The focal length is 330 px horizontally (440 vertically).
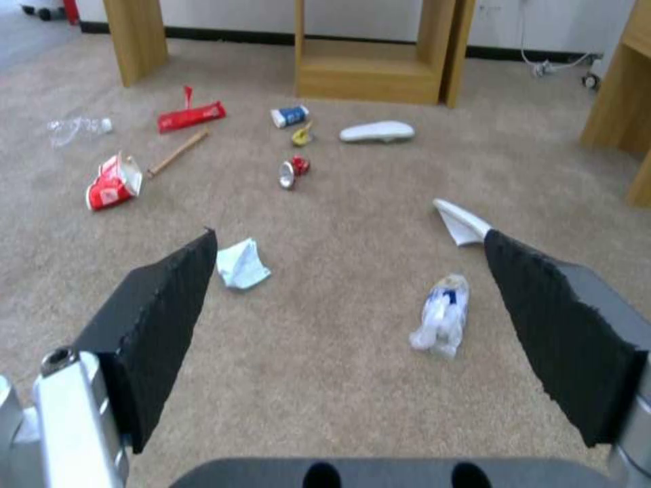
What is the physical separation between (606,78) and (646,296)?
0.658 metres

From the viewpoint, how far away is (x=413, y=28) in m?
1.746

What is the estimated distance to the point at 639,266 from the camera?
28.79 inches

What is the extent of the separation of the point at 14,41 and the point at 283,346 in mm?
2054

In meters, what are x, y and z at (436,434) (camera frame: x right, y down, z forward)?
(0.163, 0.214, 0.477)

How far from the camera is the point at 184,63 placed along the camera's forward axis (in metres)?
1.532

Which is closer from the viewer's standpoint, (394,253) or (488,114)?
(394,253)

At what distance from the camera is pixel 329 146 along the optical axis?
3.410 feet

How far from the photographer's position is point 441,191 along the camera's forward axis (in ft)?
2.941

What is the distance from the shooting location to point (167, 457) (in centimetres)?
44.0

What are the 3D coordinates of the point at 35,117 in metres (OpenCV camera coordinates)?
(-0.989, -0.318, 1.093)

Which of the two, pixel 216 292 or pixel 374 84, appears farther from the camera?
pixel 374 84

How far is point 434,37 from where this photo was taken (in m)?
1.290

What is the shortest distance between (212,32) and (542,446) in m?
1.954

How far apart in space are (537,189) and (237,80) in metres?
1.182

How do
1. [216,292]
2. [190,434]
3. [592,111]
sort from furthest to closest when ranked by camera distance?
1. [592,111]
2. [216,292]
3. [190,434]

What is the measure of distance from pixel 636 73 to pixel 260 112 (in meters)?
1.235

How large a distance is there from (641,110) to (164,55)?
1928mm

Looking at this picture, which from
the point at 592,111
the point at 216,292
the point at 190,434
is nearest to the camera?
the point at 190,434

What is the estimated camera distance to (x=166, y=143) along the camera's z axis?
1015 millimetres

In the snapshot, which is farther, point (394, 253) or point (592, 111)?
point (592, 111)

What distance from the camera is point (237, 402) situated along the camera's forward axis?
49.4 cm

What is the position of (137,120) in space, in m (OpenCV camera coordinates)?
(-0.645, -0.312, 1.105)
